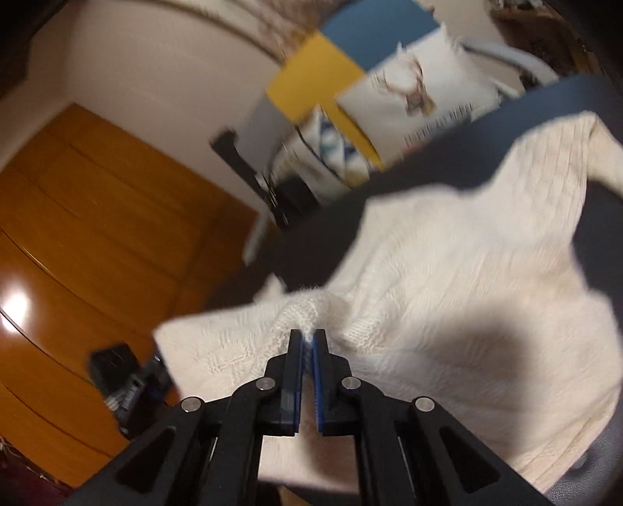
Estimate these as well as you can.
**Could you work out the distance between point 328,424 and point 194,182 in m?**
1.87 m.

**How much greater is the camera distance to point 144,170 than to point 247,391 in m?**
1.26 m.

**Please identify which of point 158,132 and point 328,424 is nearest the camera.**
Point 328,424.

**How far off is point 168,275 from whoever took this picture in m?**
1.26 m.

